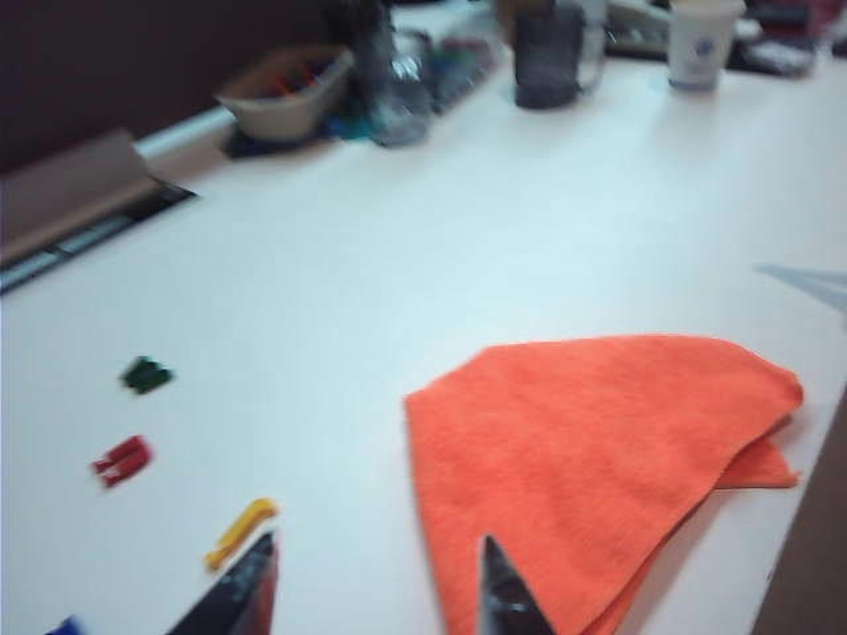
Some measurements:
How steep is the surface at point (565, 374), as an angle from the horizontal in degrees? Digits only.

3

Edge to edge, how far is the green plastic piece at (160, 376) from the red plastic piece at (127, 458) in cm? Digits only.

4.4

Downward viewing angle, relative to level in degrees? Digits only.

40

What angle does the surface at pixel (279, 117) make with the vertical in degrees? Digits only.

20

